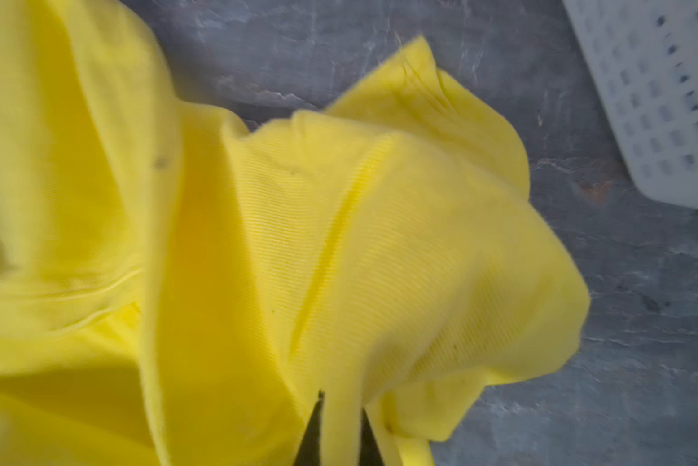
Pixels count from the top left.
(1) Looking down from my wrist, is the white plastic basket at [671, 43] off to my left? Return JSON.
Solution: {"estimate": false}
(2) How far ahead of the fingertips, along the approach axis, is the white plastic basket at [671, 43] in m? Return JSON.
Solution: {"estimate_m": 0.084}
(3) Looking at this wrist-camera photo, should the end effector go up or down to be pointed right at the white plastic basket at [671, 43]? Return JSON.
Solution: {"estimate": "up"}
